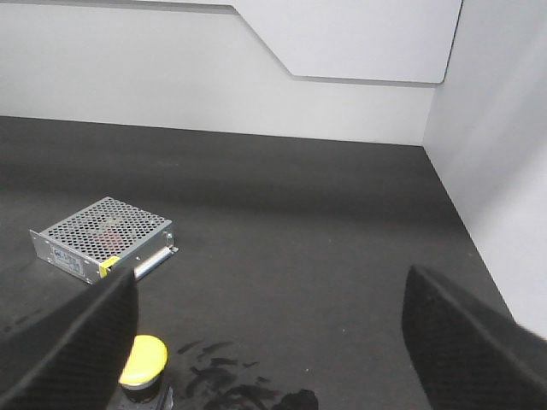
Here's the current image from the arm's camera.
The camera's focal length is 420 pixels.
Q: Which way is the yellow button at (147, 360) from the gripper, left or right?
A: Left.
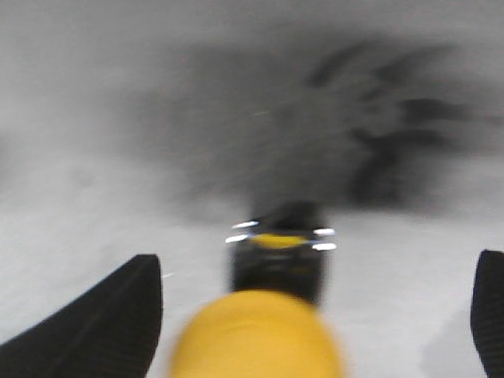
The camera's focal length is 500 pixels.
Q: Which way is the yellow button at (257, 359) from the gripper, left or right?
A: Left.
